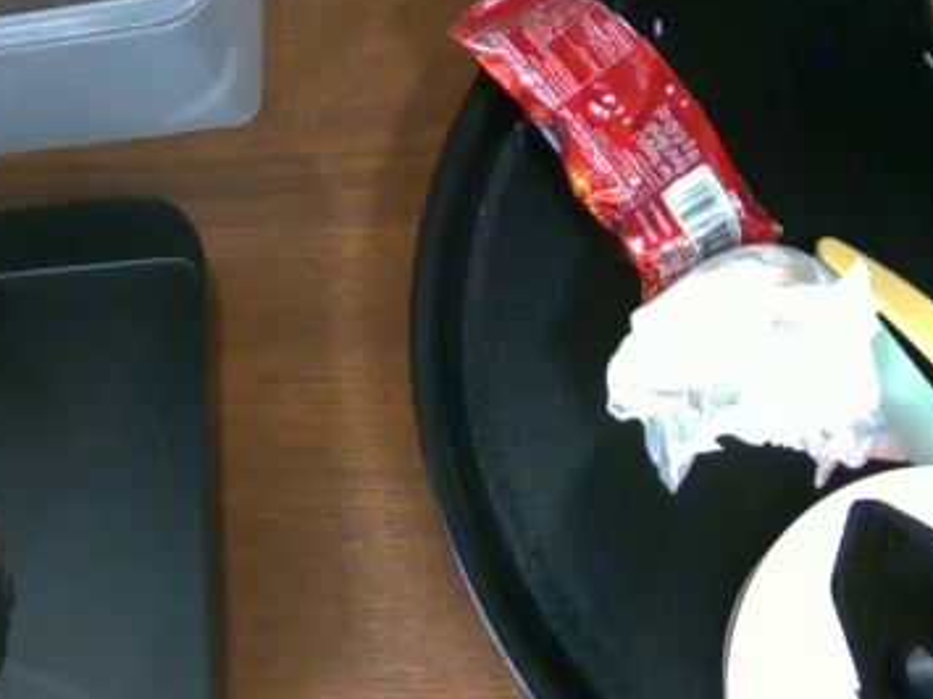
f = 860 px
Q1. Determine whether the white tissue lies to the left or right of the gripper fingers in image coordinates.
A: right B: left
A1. A: right

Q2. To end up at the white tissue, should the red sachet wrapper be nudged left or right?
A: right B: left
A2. A: right

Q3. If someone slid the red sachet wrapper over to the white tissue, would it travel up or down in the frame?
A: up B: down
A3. B: down

